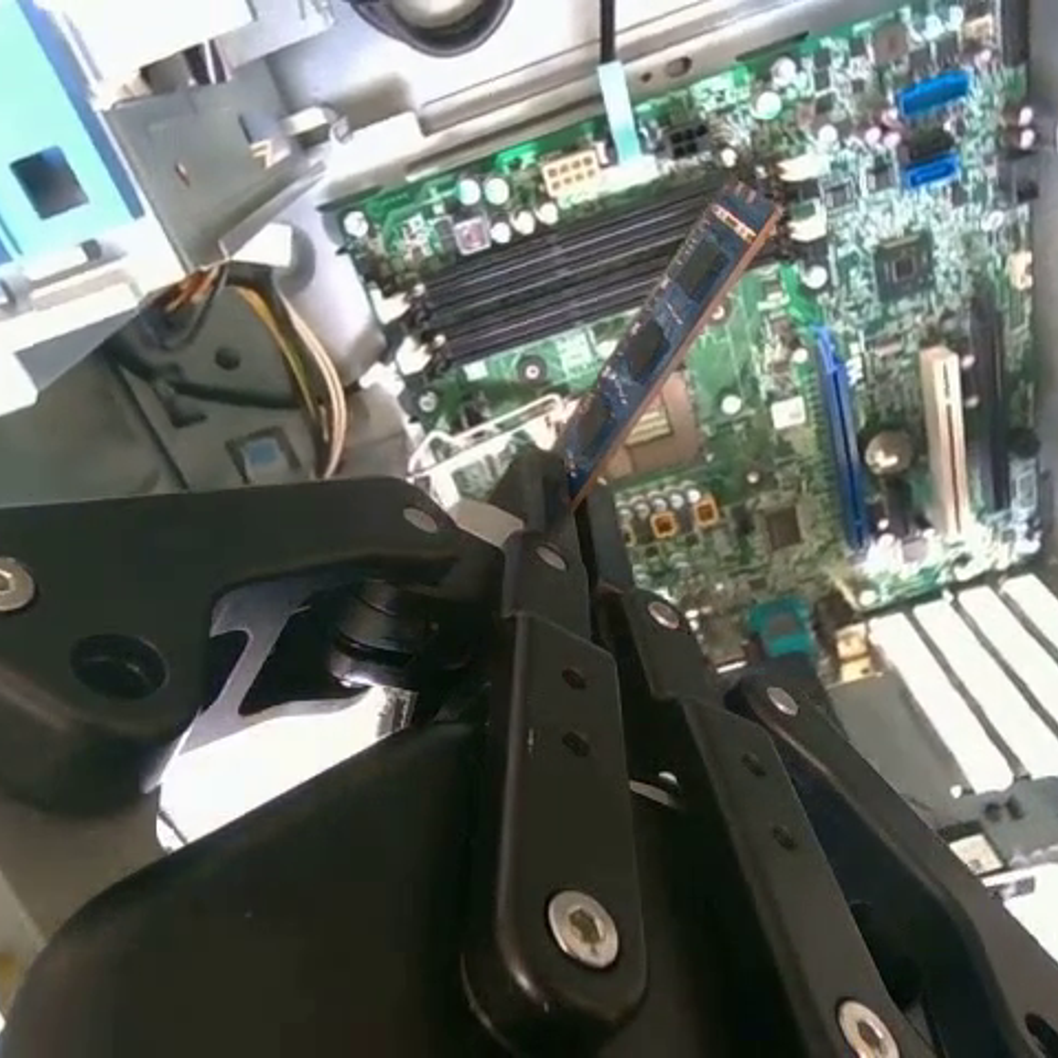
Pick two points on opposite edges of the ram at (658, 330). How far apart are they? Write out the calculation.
Real span ≈ 5.3 cm
Opposite edges: (564, 461), (759, 194)
Span in the image = √((759 - 564)² + (461 - 194)²) = 331 px
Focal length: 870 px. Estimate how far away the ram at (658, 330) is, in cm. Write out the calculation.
Distance = focal length × real span / span in the image = 870 × 5.3 / 331 = 13.9 cm
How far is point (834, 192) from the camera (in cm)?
31.4
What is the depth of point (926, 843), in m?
0.097
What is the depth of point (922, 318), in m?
0.339
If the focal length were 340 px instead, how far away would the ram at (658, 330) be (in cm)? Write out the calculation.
Distance = focal length × real span / span in the image = 340 × 5.3 / 331 = 5.4 cm
